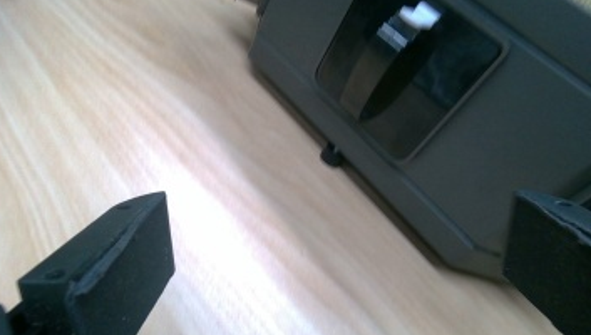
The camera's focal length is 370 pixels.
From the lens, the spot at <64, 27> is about 194 millimeters away.
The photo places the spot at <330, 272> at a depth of 157 millimeters.
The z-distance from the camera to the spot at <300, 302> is 143 millimeters.
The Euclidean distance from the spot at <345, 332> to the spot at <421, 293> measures 48 millimeters.
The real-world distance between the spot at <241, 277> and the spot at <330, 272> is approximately 40 millimeters.
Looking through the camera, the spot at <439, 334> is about 157 millimeters away.
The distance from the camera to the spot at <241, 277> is 140 millimeters.
